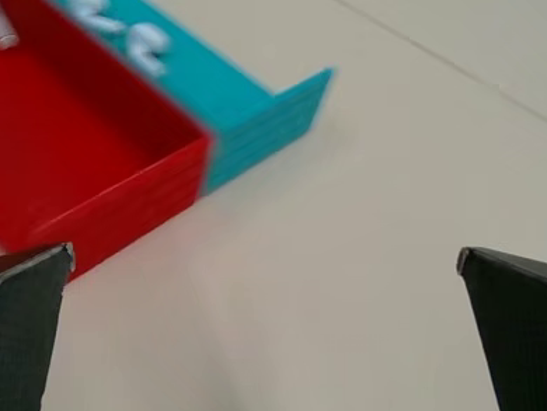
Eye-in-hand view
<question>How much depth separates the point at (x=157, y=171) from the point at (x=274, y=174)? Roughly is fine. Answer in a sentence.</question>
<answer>Depth difference is 0.07 meters.</answer>
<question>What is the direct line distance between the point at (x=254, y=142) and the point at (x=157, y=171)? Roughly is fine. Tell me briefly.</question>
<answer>roughly 0.06 meters</answer>
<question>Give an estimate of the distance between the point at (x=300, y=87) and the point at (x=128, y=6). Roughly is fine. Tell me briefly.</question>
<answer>~0.15 meters</answer>
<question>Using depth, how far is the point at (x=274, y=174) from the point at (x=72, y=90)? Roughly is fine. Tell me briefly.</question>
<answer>About 0.11 meters, straight-line.</answer>
